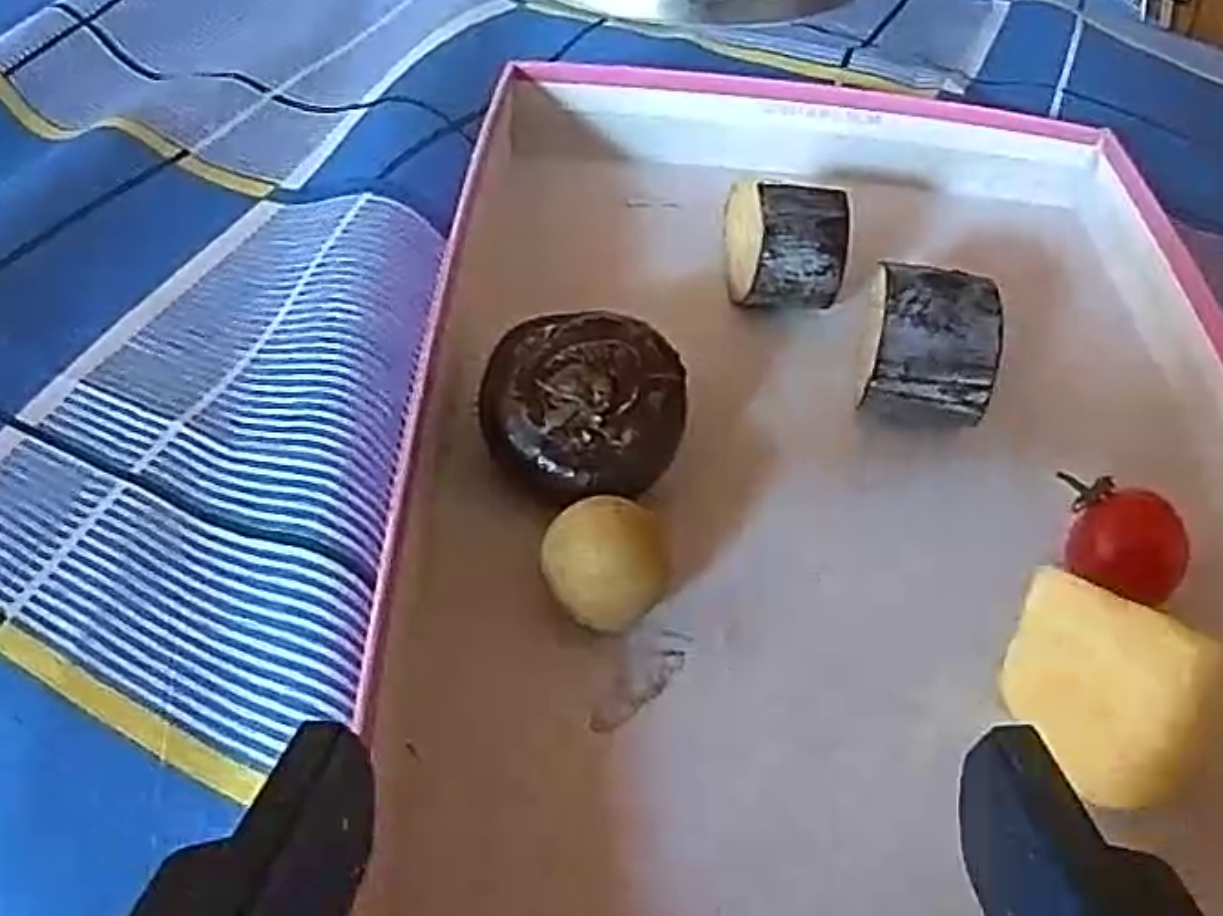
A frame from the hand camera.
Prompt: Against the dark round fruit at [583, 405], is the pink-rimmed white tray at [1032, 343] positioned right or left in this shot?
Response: Right

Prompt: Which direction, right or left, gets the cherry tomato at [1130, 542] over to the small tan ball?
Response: Left

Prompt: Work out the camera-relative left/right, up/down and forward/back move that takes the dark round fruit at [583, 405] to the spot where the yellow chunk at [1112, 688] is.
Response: 9.3 cm right, 5.0 cm down and 4.2 cm back

